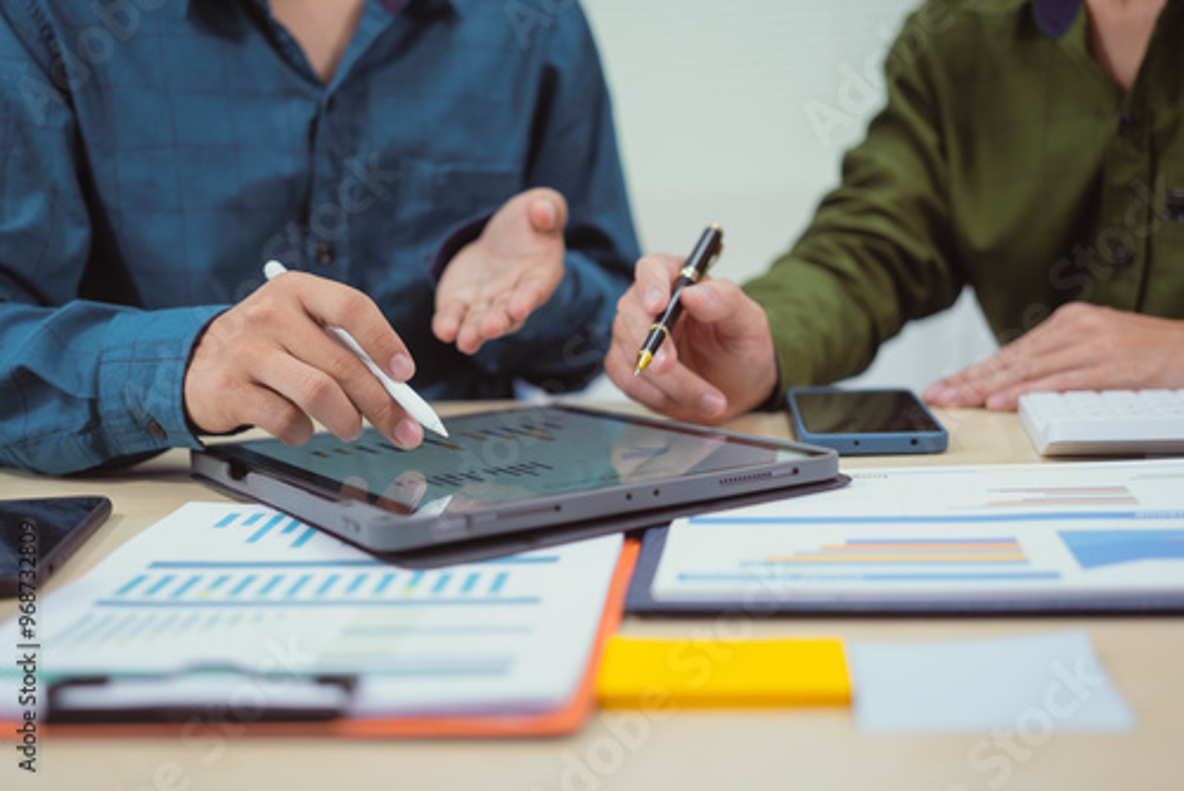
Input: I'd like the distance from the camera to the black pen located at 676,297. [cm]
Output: 85.9 cm.
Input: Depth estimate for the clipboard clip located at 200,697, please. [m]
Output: 0.523 m.
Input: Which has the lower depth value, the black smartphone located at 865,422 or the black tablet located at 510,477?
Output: The black tablet.
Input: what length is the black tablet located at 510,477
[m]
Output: 0.298 m.
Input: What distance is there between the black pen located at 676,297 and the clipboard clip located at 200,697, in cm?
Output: 41.5 cm.
